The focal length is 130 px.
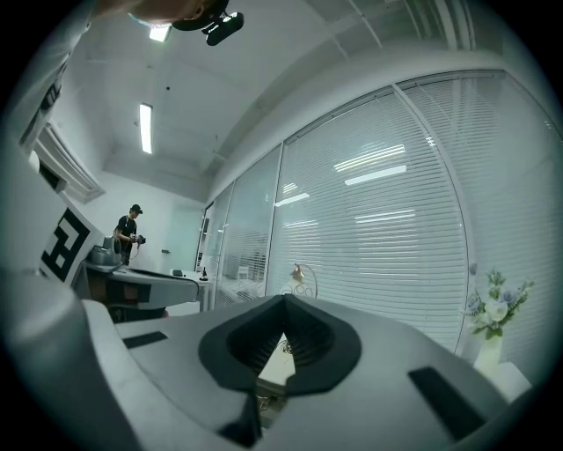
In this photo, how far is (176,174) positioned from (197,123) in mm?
1524

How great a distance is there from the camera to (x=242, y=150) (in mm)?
2103

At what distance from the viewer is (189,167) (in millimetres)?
2978

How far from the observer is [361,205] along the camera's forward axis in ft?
1.901

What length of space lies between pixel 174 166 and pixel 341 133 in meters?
3.855

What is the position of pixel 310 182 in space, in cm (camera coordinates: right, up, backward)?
(17.8, 30.1, -86.2)

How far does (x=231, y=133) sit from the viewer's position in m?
2.188

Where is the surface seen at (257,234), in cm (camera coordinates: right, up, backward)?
(-23.4, -6.6, -116.3)

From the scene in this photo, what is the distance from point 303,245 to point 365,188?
0.456 meters

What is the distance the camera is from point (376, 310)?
0.422 metres

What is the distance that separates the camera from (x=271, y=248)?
0.981m

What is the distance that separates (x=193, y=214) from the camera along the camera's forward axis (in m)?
3.009

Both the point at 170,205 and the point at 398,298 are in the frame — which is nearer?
the point at 398,298

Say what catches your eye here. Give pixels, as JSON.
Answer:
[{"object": "person", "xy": [130, 233]}]

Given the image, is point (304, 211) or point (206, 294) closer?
point (304, 211)

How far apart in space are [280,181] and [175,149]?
10.408 feet

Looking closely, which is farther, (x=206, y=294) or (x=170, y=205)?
(x=170, y=205)

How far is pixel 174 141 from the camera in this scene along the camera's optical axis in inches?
85.05
